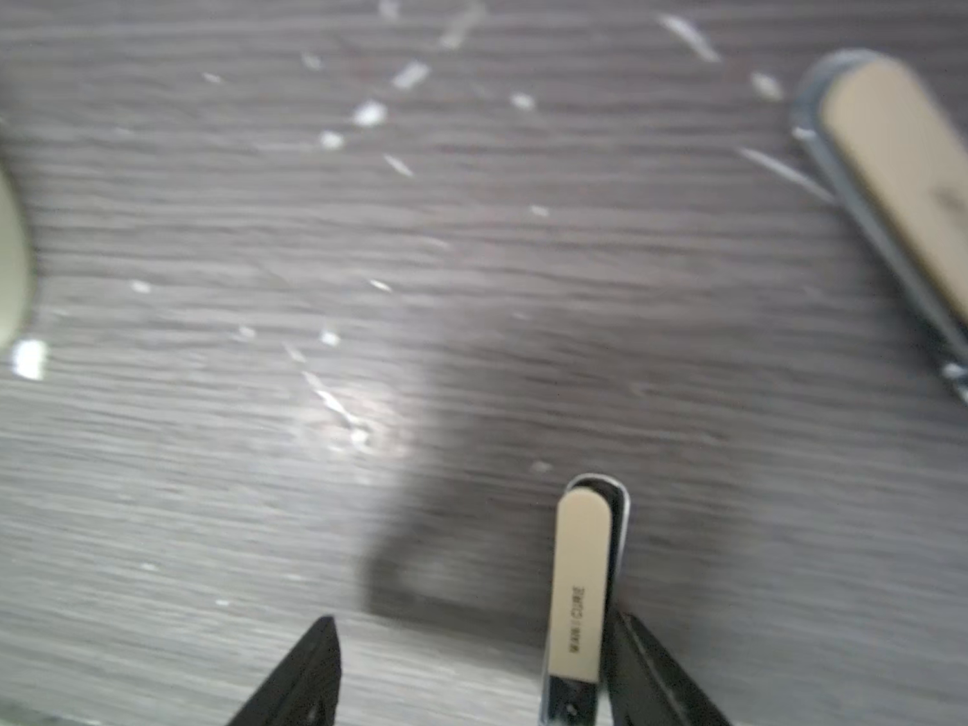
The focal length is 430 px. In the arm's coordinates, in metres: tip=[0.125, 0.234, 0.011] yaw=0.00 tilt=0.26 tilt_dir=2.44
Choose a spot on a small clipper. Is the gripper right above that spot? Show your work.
Small clipper: pixel (582, 588)
Where the gripper would land: (497, 617)
Offset right in the image ≈ 0.019 m
Offset up in the image ≈ 0.016 m
Image right, in the arm's axes = (cos(yaw), sin(yaw)) = (cos(0.00), sin(0.00)) = (1.000, 0.000)
Image up, in the arm's axes = (-sin(yaw), cos(yaw)) = (0.000, 1.000)
Move = offset right * image right + offset up * image up = 0.019 * (1.000, 0.000) + 0.016 * (0.000, 1.000) = (0.019, 0.016) m
New position = tip + move = (0.125, 0.234) + (0.019, 0.016) = (0.144, 0.250) m
Length of the move = sqrt(0.019^2 + 0.016^2) = 0.025 m
Lined up (within 0.02 m)? 0.025 >= 0.02, so no
